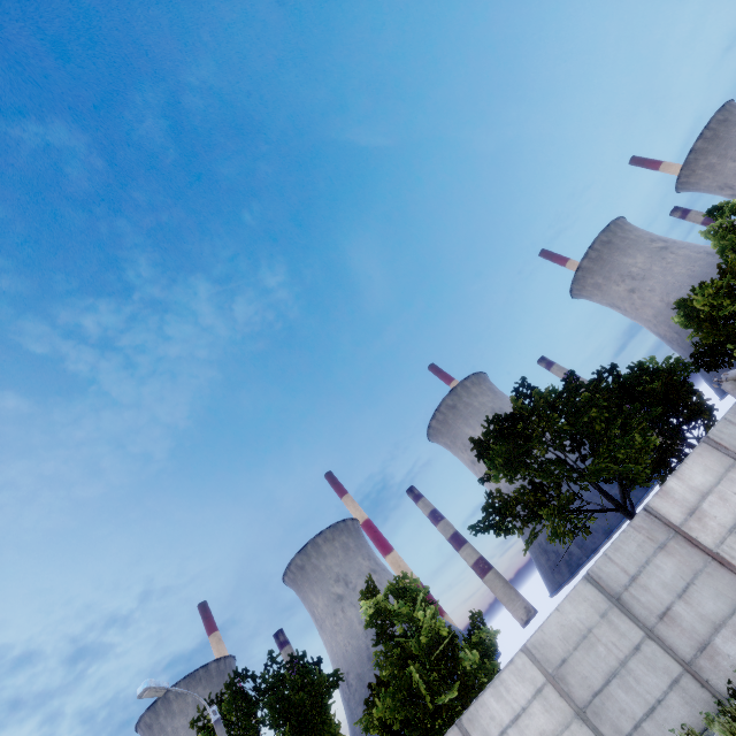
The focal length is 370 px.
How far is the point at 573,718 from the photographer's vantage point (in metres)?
10.1

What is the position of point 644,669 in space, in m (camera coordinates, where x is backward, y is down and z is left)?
(-10.01, 8.21, -7.52)

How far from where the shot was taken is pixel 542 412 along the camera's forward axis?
1480cm

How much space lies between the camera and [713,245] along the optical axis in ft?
91.9

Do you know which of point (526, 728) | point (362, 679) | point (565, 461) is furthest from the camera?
point (362, 679)

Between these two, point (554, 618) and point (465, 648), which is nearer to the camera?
point (554, 618)

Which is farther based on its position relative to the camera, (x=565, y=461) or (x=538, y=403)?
(x=565, y=461)

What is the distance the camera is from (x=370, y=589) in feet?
50.9

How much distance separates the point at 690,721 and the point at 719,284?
51.2 ft

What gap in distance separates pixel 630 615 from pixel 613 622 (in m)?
0.51

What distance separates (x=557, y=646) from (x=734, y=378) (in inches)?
401

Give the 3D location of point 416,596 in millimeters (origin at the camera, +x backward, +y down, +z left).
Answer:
(-14273, 8854, -1896)

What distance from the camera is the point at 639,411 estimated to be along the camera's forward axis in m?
15.7

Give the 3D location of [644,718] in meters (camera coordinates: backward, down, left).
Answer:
(-9.62, 9.16, -7.23)

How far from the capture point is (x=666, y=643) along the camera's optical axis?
1012 cm

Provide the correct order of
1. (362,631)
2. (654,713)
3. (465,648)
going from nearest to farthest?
1. (654,713)
2. (465,648)
3. (362,631)

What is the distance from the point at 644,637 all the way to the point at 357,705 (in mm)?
86708

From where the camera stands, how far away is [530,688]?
421 inches

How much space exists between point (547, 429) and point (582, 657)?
714 centimetres

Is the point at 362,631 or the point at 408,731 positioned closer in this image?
the point at 408,731

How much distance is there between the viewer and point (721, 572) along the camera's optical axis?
10328mm

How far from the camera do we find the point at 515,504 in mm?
16031

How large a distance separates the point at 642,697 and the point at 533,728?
9.96ft
